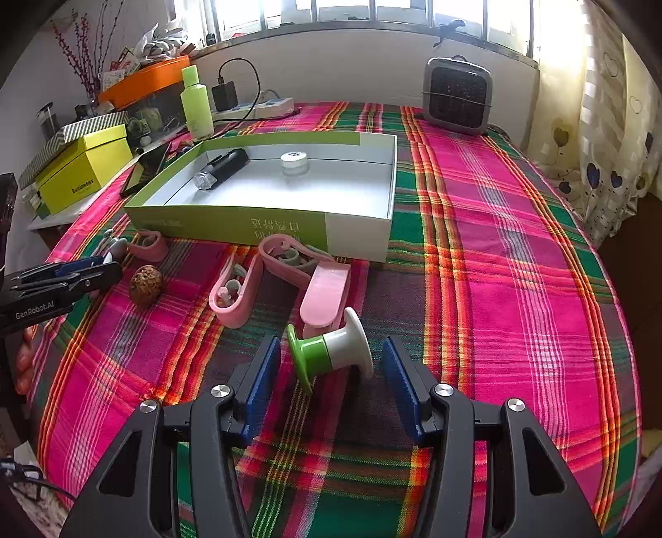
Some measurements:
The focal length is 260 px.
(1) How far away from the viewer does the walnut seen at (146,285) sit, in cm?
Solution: 13.9
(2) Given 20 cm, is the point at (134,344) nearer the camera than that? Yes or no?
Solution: yes
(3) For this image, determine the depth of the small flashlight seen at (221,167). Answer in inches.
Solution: 9.5
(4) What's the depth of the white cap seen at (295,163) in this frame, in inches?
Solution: 8.9
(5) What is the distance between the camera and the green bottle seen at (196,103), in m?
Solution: 0.329
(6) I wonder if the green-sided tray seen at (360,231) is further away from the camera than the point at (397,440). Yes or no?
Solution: yes
